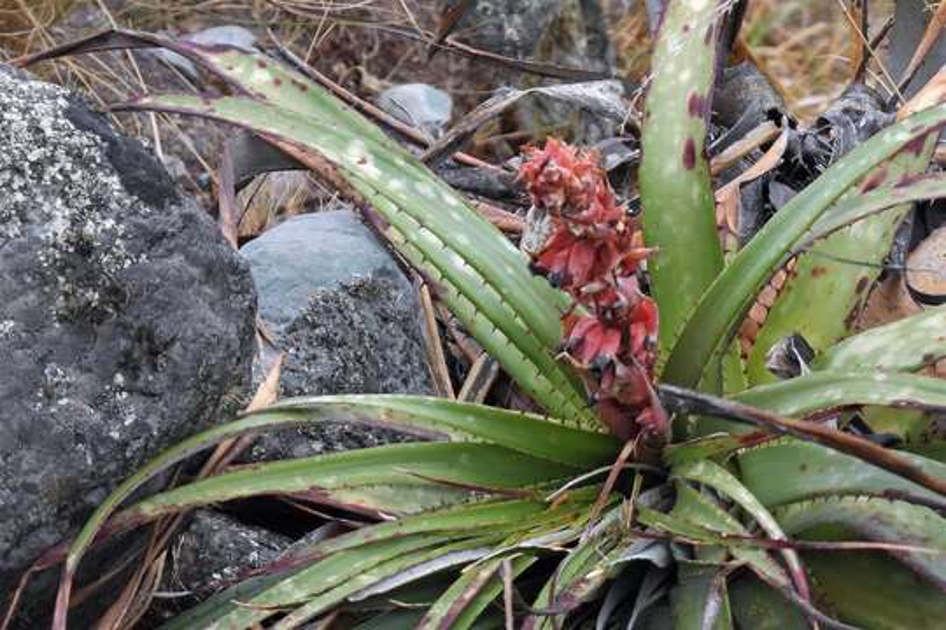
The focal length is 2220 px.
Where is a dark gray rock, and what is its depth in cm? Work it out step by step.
Pixel: (337, 322)
Edges: (319, 212), (354, 447)
Size in pixels = √((354 − 319)² + (447 − 212)²) = 238 px
True size ≈ 21.2 cm
Depth = focal length × true size ÷ size in pixels = 2220 × 21.2 ÷ 238 = 197.7 cm
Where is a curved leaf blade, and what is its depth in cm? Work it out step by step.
Pixel: (431, 244)
Edges: (155, 97), (596, 419)
Size in pixels = √((596 − 155)² + (419 − 97)²) = 546 px
True size ≈ 42.0 cm
Depth = focal length × true size ÷ size in pixels = 2220 × 42.0 ÷ 546 = 170.8 cm
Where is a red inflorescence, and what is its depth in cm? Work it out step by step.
Pixel: (600, 284)
Edges: (554, 140), (642, 431)
Size in pixels = √((642 − 554)² + (431 − 140)²) = 304 px
True size ≈ 20.2 cm
Depth = focal length × true size ÷ size in pixels = 2220 × 20.2 ÷ 304 = 147.5 cm
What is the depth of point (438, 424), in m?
1.668
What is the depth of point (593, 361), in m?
1.522
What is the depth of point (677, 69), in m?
1.761
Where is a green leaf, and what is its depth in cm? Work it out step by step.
Pixel: (361, 412)
Edges: (104, 501), (598, 438)
Size in pixels = √((598 − 104)² + (501 − 438)²) = 498 px
True size ≈ 37.1 cm
Depth = focal length × true size ÷ size in pixels = 2220 × 37.1 ÷ 498 = 165.4 cm
